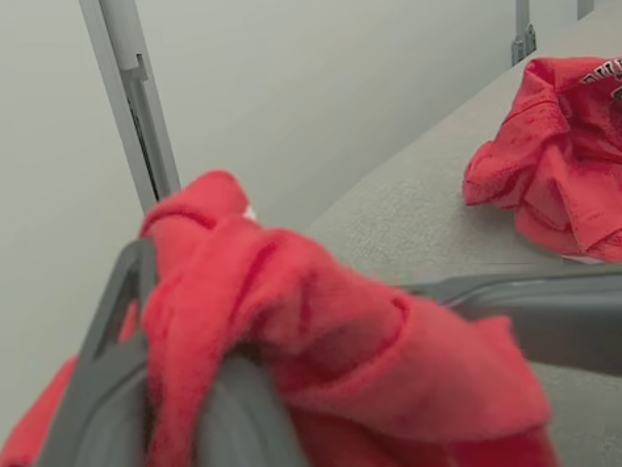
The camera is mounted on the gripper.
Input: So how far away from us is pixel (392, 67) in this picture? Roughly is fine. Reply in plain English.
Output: Close to 1222 millimeters.
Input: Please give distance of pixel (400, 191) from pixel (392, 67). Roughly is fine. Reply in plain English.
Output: They're about 645 millimeters apart.
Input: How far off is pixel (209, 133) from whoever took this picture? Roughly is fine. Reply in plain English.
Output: I'd estimate 868 millimeters.
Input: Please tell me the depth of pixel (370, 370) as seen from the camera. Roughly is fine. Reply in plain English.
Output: Its depth is about 85 millimeters.
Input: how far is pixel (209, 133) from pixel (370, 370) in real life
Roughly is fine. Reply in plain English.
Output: That's roughly 811 millimeters.
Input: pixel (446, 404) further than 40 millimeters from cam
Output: yep
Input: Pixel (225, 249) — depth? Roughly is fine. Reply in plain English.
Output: 82 millimeters, roughly.
